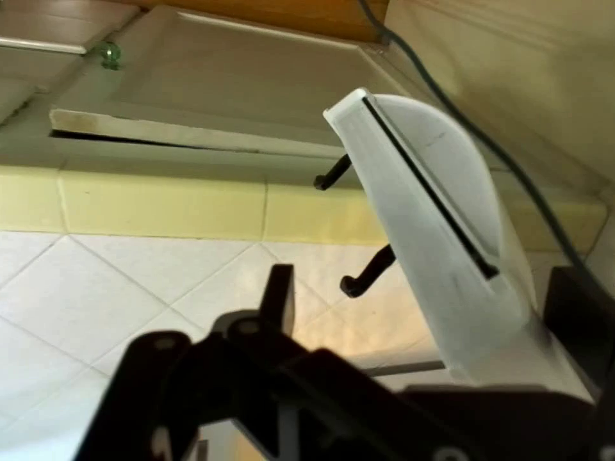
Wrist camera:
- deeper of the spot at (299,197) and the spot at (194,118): The spot at (194,118).
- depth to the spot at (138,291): 43 centimetres.
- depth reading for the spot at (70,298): 42 centimetres.
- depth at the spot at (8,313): 42 centimetres.
